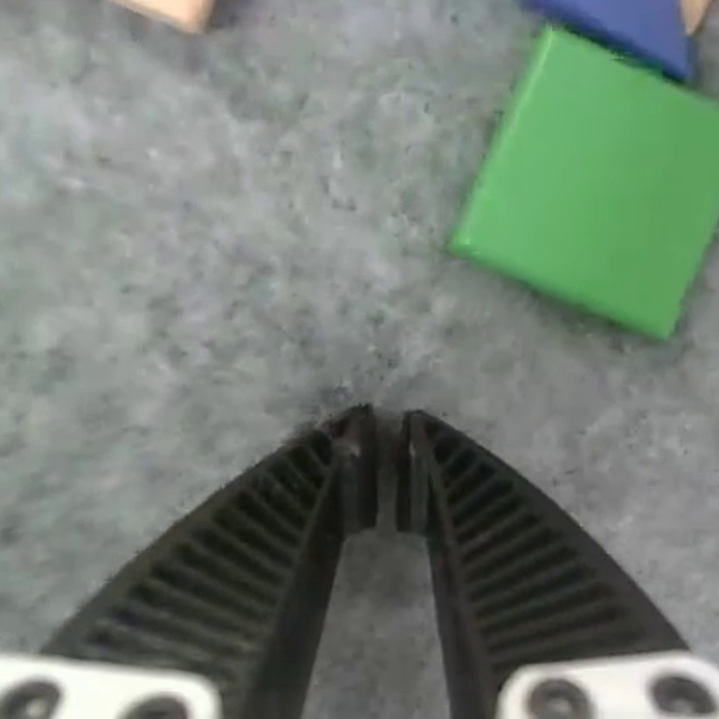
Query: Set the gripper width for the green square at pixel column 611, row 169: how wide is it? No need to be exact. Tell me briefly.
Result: roughly 37 millimetres
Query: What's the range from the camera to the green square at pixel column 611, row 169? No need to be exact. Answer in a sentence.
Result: It's roughly 114 millimetres from the lens.
